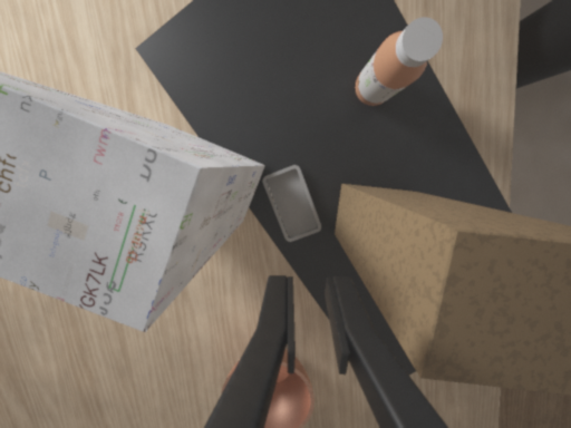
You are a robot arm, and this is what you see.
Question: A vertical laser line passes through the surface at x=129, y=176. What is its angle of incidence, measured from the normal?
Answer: 0°

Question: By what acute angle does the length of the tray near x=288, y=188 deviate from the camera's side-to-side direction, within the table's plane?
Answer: 69°

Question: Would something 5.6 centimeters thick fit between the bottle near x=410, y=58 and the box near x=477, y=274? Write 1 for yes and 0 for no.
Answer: 1

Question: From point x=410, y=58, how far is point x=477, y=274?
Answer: 17.4 centimeters

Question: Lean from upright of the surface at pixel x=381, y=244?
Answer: 0°

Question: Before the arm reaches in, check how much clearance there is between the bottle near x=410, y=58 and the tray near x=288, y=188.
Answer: 10.8 centimeters

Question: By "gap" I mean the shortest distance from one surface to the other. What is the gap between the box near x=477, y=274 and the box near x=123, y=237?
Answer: 10.1 centimeters

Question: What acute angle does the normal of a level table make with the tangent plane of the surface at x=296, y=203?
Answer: 90°

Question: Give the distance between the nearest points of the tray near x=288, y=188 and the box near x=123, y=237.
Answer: 0.5 centimeters

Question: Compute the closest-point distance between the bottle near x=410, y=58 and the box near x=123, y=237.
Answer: 14.0 centimeters

